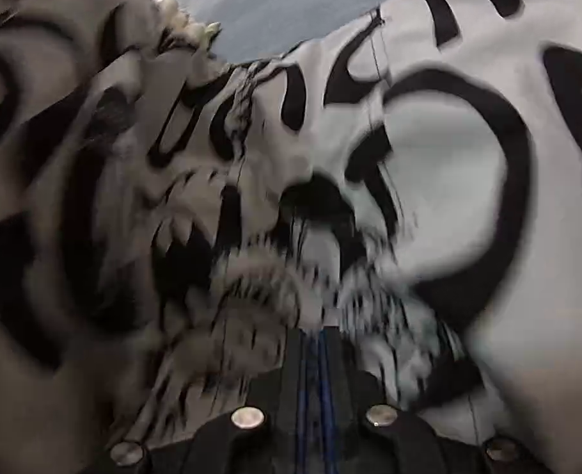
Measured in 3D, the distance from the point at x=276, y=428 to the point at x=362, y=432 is 1.9 centimetres.
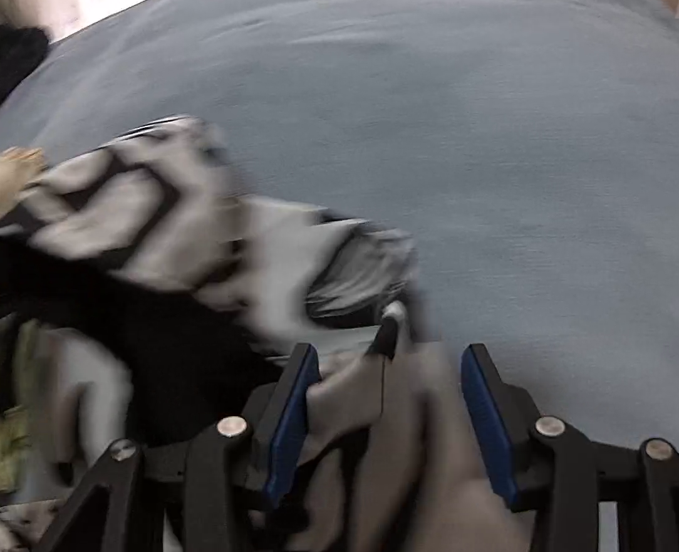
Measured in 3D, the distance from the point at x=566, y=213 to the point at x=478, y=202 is 5.2 centimetres.
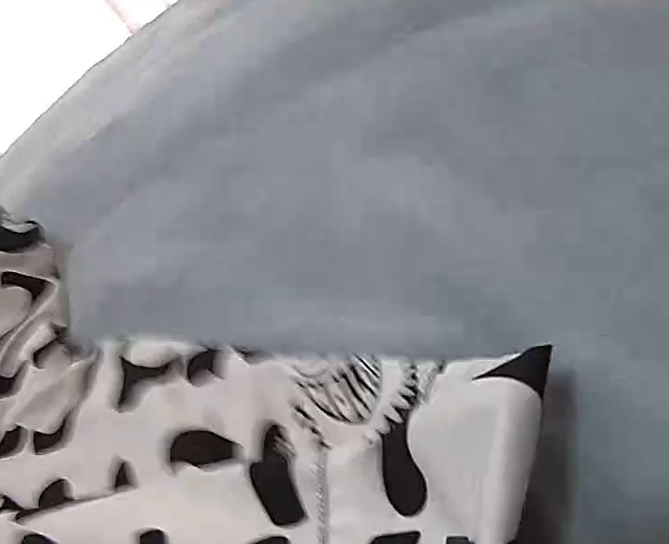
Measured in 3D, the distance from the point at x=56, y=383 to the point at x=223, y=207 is 14.4 centimetres.
